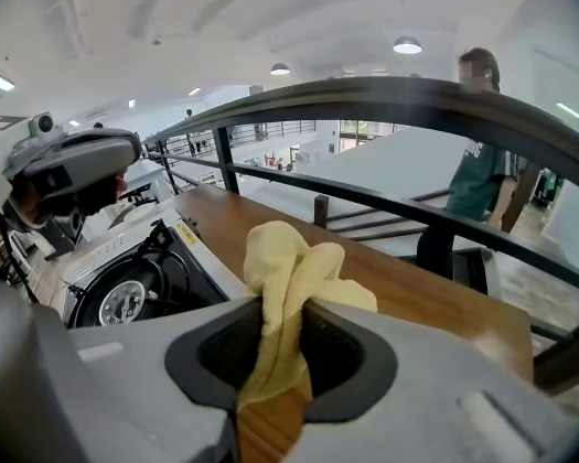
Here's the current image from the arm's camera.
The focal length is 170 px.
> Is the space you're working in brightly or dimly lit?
Brightly lit
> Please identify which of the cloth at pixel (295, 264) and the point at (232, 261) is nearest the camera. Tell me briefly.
It's the cloth at pixel (295, 264).
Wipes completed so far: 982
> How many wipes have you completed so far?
982 wipes
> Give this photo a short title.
Gripper Holding a Yellow Cloth
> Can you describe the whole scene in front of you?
My gripper is holding a yellow cloth above a brown wooden tabletop, with a portable gas stove to the left. A dark railing curves behind the table, and a person in a green top stands beyond it on the right. Behind them is a large white interior with ceiling lights.
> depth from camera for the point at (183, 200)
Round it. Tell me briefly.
Around 52cm.
